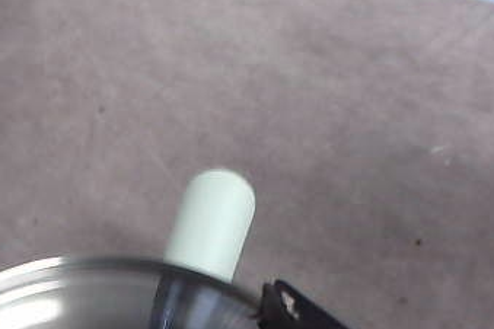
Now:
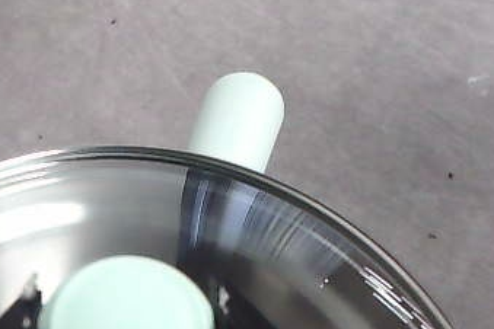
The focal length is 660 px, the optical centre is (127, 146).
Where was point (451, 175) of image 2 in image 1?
[418, 242]
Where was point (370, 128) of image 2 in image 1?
[342, 200]
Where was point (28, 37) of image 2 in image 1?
[23, 128]
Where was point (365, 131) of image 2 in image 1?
[337, 203]
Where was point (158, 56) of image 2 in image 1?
[143, 140]
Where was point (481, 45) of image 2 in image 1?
[443, 117]
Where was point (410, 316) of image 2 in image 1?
out of view
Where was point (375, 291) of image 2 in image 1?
out of view
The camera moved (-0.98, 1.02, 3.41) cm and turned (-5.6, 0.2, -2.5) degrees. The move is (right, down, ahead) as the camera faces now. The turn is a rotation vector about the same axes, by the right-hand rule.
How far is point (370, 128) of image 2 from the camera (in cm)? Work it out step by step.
Match in image 1: (342, 200)
Lens distortion: small
Corrected for the turn = (342, 200) rotated by (5.6, -0.2, 2.5) degrees = (337, 145)
Shift in x = 337 - 370 = -33 px
Pixels from centre = 337 - 127 = 210 px
Depth = (focal length · move right - pixels from centre · move ahead) / shift = (660 · (-0.98) - 210 · 3.41) / (-33) = (-646.8 - 716.1) / (-33) = -1362.9 / (-33) = 41.3 cm
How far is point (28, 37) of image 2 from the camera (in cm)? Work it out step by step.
Match in image 1: (23, 128)
Lens distortion: small
Corrected for the turn = (23, 128) rotated by (5.6, -0.2, 2.5) degrees = (22, 58)
Shift in y = 58 - 37 = 21 px
Pixels from centre = 58 - 146 = -88 px
Depth = (focal length · move down - pixels from centre · move ahead) / shift = (660 · 1.02 - (-88) · 3.41) / 21 = (673.2 - (-300.08)) / 21 = 973.28 / 21 = 46.3 cm
